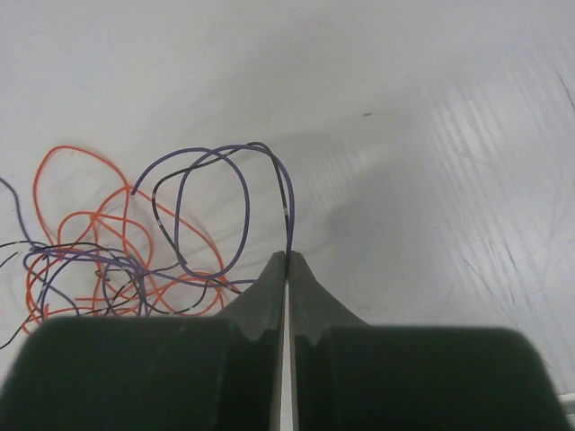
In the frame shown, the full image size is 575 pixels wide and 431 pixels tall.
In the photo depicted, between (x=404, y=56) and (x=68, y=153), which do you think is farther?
(x=68, y=153)

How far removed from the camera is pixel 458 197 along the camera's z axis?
0.194 m

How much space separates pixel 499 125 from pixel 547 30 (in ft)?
0.156

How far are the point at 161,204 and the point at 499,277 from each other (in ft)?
0.736

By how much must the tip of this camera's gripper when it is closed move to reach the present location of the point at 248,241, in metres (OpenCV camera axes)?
(-0.027, -0.001, 0.087)

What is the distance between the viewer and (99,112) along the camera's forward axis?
0.269 metres

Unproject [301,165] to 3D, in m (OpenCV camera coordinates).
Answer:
(0.007, -0.031, 0.217)

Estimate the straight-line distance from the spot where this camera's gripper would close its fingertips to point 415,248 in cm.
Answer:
9.1

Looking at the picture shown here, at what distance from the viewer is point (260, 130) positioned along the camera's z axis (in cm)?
22.2

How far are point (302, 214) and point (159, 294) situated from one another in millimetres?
129

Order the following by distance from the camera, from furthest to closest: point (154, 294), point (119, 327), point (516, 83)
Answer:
point (154, 294), point (516, 83), point (119, 327)

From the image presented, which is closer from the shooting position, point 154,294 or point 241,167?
point 241,167

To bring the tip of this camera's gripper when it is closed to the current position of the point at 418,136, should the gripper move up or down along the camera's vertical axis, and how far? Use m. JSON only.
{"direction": "up", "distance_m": 0.062}

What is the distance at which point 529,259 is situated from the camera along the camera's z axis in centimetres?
18.7

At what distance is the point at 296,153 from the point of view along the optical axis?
216mm

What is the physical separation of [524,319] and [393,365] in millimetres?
207

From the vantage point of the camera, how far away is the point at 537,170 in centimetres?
18.0

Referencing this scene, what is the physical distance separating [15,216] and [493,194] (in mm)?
371

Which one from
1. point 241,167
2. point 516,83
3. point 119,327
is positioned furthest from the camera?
point 241,167

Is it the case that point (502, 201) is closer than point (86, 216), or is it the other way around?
point (502, 201)

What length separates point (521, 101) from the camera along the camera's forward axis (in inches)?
7.03

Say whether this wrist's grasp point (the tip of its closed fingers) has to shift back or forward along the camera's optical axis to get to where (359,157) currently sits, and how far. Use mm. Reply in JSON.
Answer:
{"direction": "forward", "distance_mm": 56}

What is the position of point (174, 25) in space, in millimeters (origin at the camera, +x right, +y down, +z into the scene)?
(-80, -132, 242)

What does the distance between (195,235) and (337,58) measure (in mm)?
150

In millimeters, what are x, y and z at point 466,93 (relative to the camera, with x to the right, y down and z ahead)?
(94, -65, 185)

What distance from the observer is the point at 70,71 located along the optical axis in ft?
0.894

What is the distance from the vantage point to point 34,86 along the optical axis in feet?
0.932
